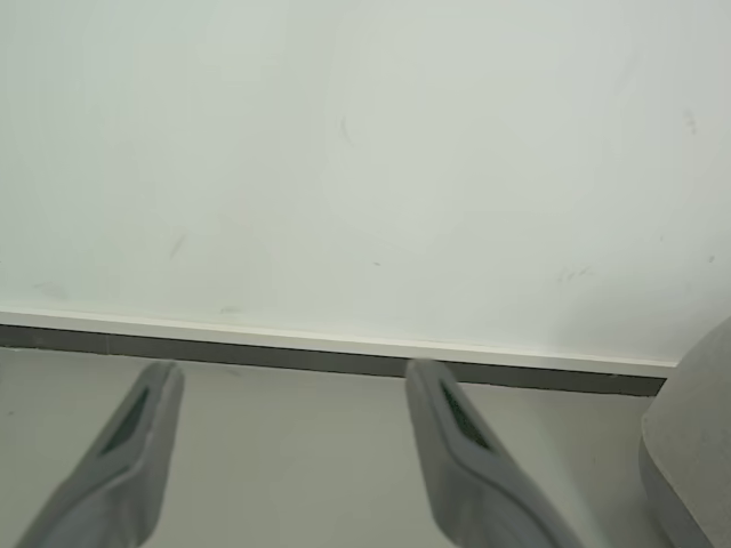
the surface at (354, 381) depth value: 874 millimetres
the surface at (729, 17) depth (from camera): 716 millimetres
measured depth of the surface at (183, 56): 641 millimetres
